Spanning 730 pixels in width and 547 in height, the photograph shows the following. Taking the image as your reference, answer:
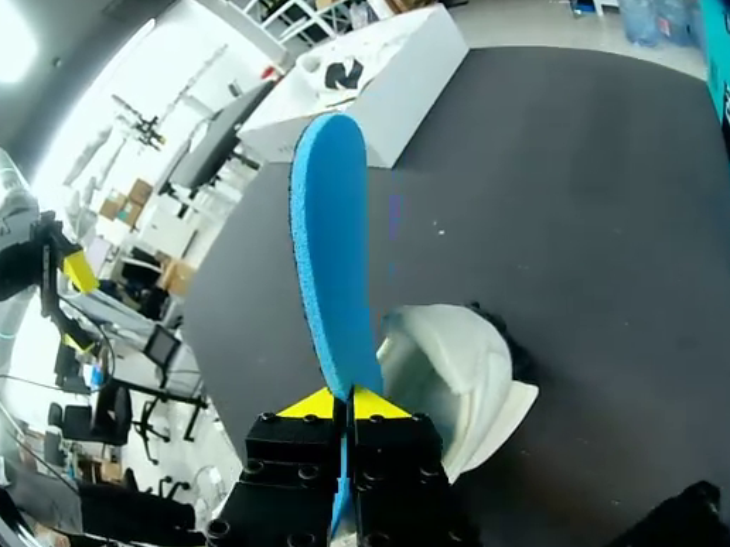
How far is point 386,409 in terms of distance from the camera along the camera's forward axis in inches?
3.64

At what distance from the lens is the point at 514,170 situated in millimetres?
254

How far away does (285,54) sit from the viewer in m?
3.83

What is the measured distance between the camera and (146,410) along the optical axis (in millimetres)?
1973

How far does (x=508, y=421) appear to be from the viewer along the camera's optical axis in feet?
0.53

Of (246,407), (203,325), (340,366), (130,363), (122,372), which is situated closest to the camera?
(340,366)

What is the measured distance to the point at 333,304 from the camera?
0.10 metres

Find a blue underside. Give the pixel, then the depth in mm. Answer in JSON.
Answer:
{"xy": [323, 250], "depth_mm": 96}

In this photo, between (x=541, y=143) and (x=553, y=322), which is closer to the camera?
(x=553, y=322)

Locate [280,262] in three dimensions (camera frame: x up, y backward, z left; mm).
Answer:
(16, -411, 119)

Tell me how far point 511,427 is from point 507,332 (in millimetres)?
71

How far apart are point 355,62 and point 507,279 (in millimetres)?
432

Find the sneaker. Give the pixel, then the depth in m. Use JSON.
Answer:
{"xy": [459, 369], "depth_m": 0.104}

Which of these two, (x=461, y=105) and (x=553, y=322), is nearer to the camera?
(x=553, y=322)

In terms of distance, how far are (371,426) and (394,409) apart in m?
0.01

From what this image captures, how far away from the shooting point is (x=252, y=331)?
0.38 metres

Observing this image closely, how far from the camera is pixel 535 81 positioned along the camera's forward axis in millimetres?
276

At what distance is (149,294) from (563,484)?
8.279 feet

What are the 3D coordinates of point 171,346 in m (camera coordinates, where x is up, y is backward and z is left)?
(-0.444, -1.501, 1.162)
